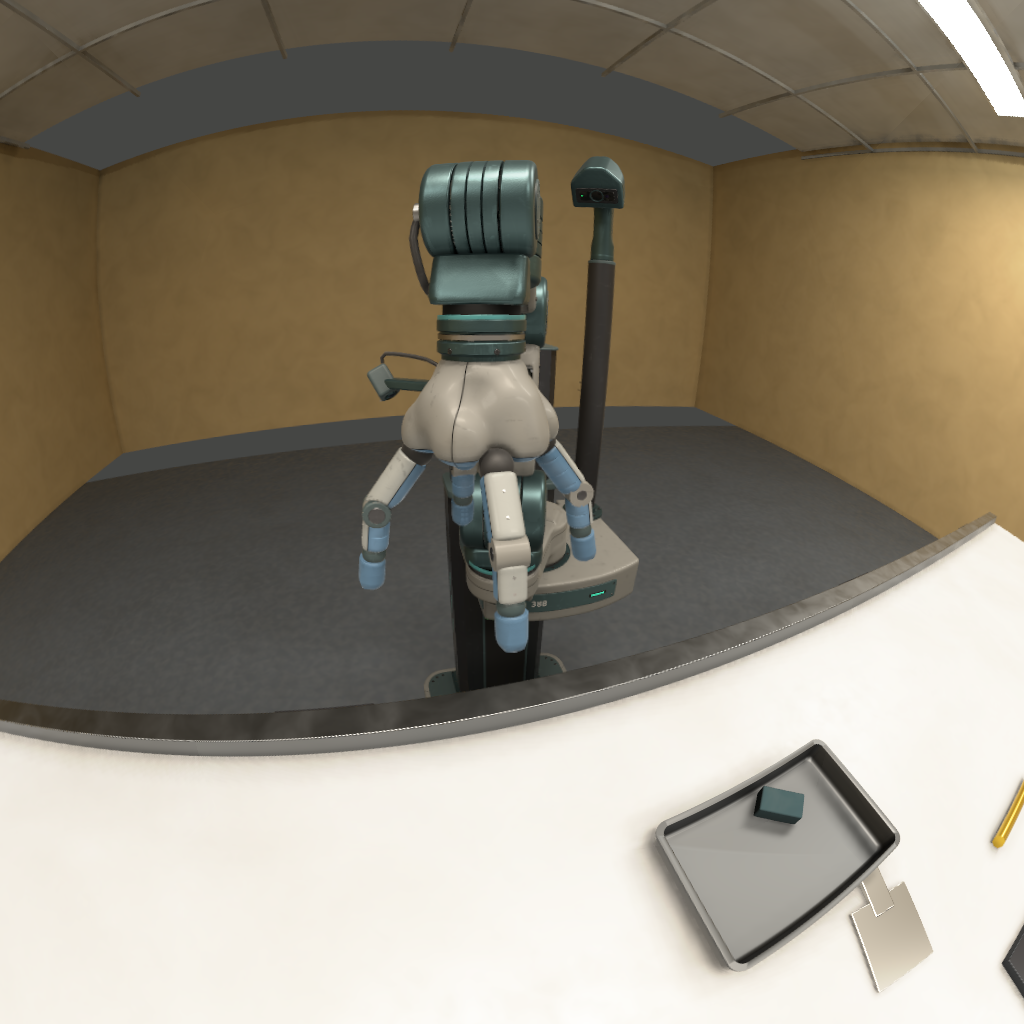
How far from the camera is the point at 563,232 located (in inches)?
175.78

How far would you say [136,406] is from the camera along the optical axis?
152.19 inches

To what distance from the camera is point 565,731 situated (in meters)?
0.440

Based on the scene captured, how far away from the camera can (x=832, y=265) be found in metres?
3.236

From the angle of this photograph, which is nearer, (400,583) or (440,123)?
(400,583)

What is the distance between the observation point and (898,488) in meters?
3.037

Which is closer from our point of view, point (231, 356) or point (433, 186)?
point (433, 186)

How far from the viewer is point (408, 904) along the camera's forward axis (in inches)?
10.19

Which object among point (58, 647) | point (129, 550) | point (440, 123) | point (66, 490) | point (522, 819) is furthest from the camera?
point (440, 123)

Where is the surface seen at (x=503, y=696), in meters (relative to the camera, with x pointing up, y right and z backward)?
(-0.201, -0.009, -0.450)

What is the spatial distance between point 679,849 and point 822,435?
4.972 metres

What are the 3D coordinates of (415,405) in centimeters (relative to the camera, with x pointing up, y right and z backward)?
(6.9, -6.2, -27.4)

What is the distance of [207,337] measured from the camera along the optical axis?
12.683 ft

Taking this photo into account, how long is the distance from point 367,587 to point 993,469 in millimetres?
4404

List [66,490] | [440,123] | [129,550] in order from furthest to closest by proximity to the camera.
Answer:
[440,123] > [66,490] > [129,550]

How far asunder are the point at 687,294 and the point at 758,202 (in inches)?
66.72

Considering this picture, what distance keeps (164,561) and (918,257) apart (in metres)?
6.396

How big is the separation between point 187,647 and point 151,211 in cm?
496.1

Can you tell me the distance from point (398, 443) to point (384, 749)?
388.7cm

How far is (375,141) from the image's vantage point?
3416 mm

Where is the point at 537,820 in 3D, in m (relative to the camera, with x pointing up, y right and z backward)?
(-0.291, 0.024, -0.343)

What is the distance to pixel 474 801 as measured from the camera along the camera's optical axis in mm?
361

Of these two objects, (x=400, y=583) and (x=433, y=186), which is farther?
(x=400, y=583)
